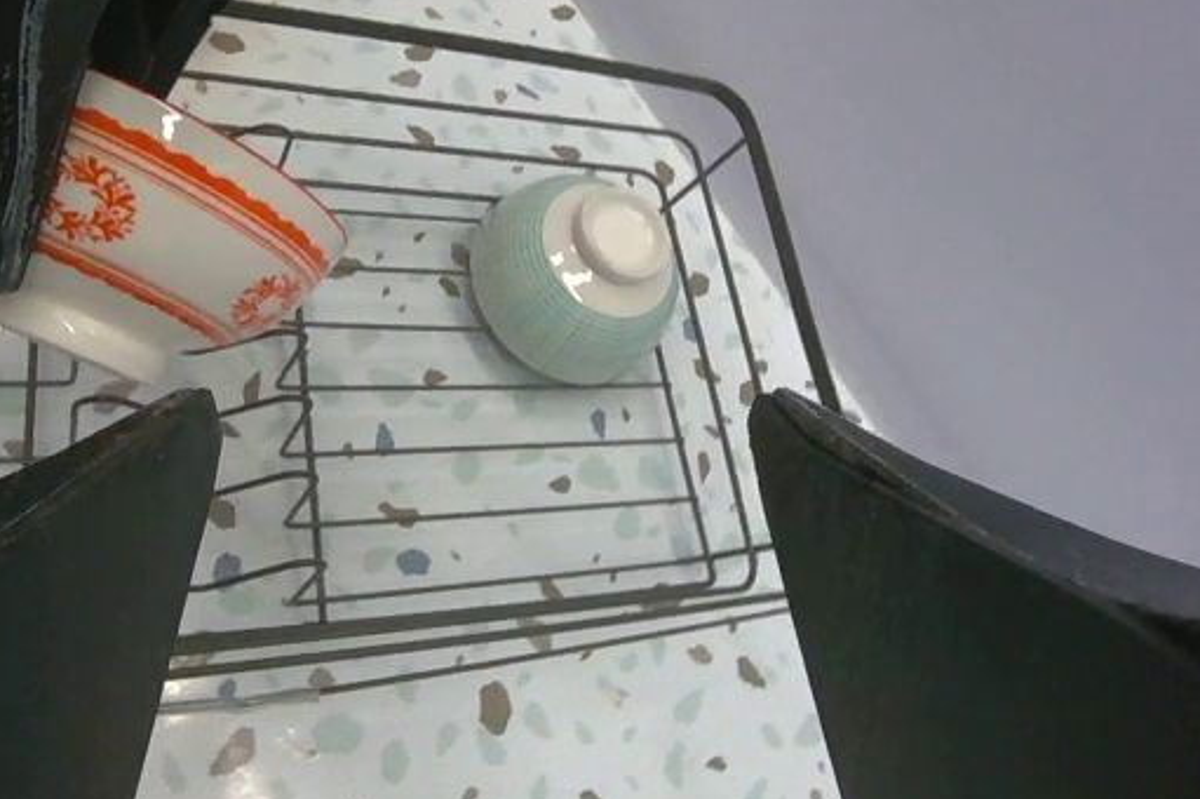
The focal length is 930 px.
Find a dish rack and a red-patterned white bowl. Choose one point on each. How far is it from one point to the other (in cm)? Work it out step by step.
Dish rack: pixel (430, 511), depth: about 42.5 cm
Red-patterned white bowl: pixel (179, 245), depth: about 21.8 cm
Difference across the image: about 11.9 cm
Depth difference = 42.5 - 21.8 = 20.7 cm
Distance = sqrt(difference across the image^2 + depth difference^2) = sqrt(11.9^2 + 20.7^2) = 23.9 cm
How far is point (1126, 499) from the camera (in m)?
0.486
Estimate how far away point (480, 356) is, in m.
0.471
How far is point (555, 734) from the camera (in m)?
0.404
